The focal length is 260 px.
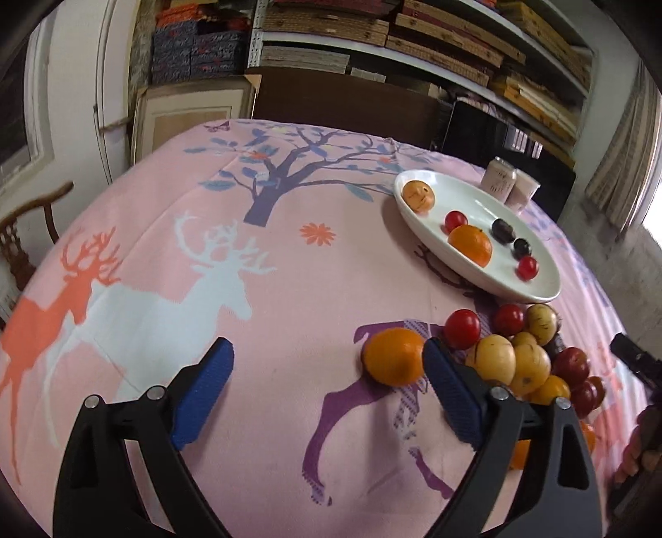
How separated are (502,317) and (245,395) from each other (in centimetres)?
20.7

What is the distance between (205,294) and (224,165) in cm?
23.0

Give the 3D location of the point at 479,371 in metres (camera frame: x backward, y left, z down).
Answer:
(-0.133, -0.098, 0.063)

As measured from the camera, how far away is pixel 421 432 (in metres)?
0.125

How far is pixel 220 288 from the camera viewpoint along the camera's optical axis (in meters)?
0.173

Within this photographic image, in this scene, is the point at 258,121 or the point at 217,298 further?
the point at 258,121

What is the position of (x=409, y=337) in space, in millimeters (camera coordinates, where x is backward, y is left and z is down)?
(-139, -48, 38)

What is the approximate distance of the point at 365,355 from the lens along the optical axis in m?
0.150

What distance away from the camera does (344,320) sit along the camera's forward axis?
0.177 metres

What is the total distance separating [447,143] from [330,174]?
0.937m

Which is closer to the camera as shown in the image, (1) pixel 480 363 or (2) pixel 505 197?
(1) pixel 480 363

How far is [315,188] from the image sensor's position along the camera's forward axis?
0.299m

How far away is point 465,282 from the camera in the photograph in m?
0.229

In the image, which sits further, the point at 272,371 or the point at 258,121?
the point at 258,121

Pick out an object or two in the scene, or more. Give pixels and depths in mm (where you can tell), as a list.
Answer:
- orange (393, 356): 134 mm
- white plate (497, 290): 190 mm
- wooden chair (20, 265)

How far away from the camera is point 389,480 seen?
10.2 centimetres

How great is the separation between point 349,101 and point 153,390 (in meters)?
1.184

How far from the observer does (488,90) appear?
824 millimetres
